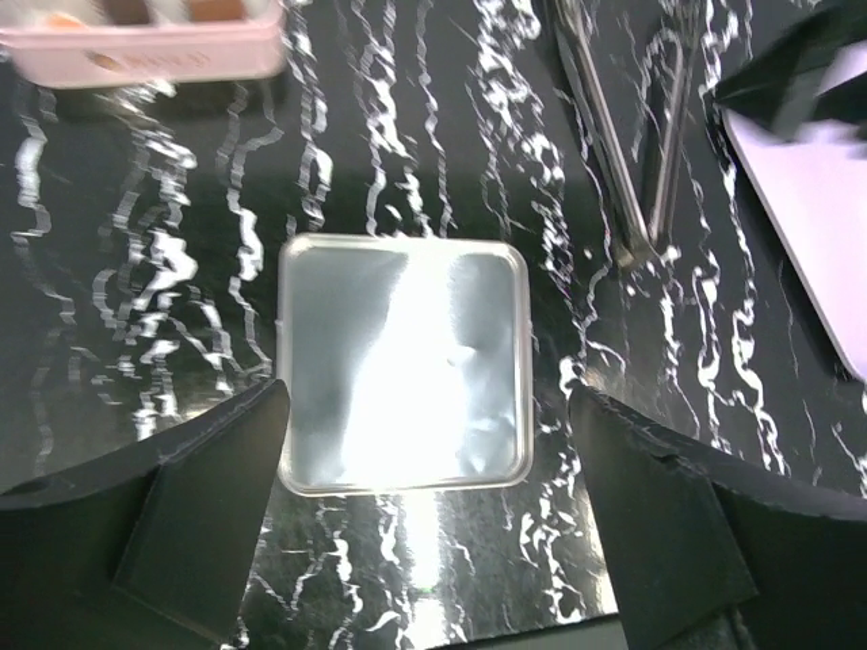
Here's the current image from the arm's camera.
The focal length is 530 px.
The pink compartment box near column 95, row 57 on the left side of the tool? Reply YES or NO.
YES.
In the direction the gripper is pointing, how far off is the pink compartment box near column 95, row 57? [centimeters]
~27.7 cm.
